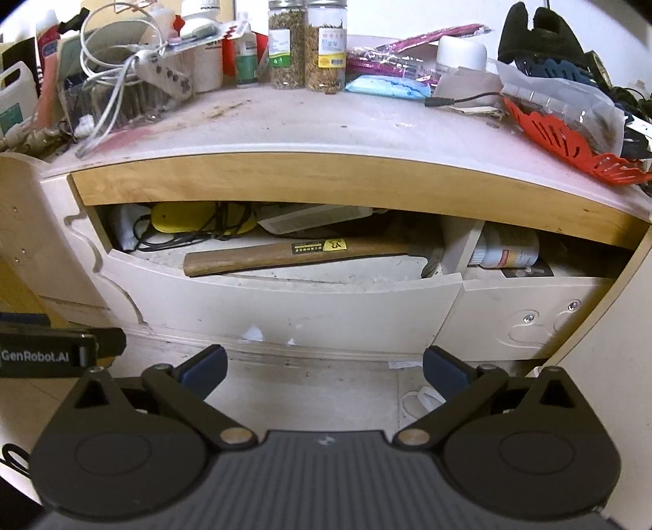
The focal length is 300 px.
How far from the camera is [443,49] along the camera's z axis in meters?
0.354

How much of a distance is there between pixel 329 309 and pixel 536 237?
293 millimetres

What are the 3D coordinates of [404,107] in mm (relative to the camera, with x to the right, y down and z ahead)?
(98, -202, 317)

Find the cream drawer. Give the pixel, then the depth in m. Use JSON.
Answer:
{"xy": [285, 302], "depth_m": 0.352}

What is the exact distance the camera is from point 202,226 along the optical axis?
0.372 m

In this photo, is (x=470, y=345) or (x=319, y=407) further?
(x=319, y=407)

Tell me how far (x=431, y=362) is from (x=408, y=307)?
22.1 centimetres

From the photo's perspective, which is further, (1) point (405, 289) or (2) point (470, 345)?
(2) point (470, 345)

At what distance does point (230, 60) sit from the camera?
0.413 meters

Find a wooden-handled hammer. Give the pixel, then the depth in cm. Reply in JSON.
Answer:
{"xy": [293, 255], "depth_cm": 34.9}

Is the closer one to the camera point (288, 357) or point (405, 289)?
point (405, 289)

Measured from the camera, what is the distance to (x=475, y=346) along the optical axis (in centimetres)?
37.5

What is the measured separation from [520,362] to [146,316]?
25.28 inches

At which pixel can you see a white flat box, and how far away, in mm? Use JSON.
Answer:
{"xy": [313, 216], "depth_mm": 367}

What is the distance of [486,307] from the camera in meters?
0.316

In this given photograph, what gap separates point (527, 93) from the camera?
0.208 meters

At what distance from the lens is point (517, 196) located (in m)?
0.225

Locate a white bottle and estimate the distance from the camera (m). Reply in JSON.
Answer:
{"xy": [509, 249], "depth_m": 0.330}

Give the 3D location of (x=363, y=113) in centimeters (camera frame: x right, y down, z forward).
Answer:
(4.2, -17.0, 28.5)

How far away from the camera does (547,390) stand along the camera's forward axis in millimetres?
66

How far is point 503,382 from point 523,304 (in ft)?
0.983

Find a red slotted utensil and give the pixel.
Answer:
(571, 143)
